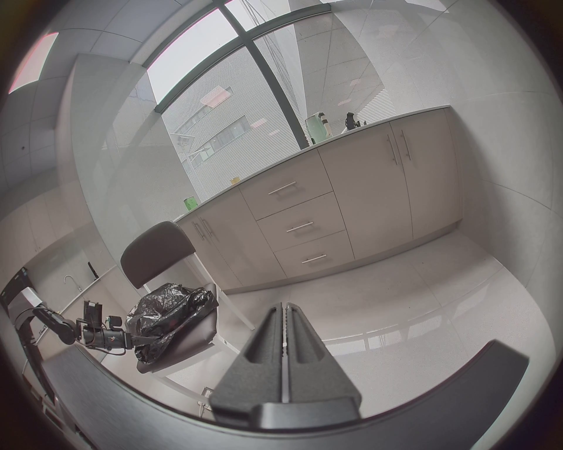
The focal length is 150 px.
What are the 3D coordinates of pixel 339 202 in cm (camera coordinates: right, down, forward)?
(28.7, -11.6, 72.4)

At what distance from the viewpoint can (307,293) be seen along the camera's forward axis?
950mm

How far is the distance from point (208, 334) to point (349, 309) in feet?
2.221

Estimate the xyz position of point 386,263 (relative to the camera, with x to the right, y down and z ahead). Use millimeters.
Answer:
(657, 242, 834)

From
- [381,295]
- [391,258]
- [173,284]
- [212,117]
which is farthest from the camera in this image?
[212,117]

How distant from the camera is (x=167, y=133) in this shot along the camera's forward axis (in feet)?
4.107

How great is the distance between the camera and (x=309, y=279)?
41.47 inches

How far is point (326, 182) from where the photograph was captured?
69.8cm

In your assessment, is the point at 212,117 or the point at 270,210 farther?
the point at 212,117

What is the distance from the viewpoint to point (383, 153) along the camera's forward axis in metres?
0.584

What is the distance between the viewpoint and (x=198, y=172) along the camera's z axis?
154.0 cm

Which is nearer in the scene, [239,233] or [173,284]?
[173,284]

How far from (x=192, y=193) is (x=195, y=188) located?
83mm

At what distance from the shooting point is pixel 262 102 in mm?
1124

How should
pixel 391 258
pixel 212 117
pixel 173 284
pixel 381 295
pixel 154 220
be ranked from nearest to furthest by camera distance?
pixel 173 284 → pixel 381 295 → pixel 391 258 → pixel 154 220 → pixel 212 117

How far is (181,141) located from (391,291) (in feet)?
7.297

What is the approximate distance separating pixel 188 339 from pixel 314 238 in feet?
2.386

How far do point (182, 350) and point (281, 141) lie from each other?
148.3 centimetres

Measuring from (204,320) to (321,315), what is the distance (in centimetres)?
60.7

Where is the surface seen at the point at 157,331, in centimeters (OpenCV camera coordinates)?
(-41.6, 35.6, 35.0)

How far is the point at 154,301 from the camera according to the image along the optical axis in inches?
18.44

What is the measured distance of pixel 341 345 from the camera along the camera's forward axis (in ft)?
1.795

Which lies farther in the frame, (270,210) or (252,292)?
(252,292)
